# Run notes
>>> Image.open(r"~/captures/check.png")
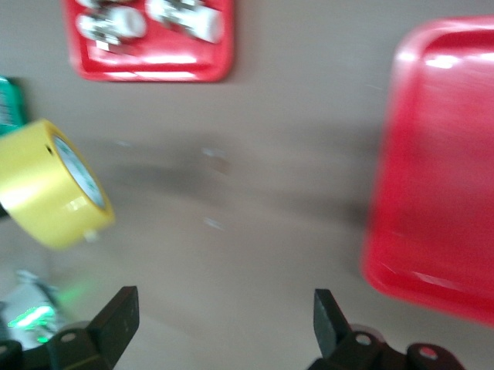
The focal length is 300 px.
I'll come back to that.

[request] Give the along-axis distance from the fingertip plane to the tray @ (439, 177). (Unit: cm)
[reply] 19.9
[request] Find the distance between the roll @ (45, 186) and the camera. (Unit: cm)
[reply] 26.4
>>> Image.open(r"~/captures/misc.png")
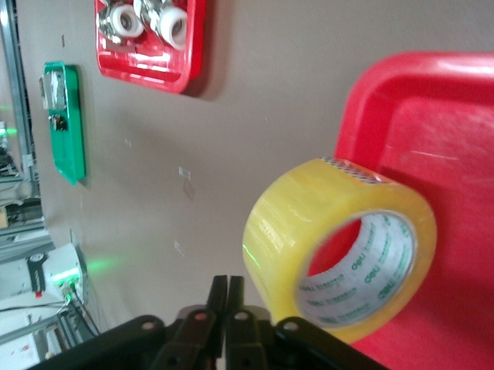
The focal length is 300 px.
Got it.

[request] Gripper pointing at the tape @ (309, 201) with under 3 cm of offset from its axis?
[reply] nope
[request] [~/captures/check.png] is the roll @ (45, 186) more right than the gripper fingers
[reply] nope
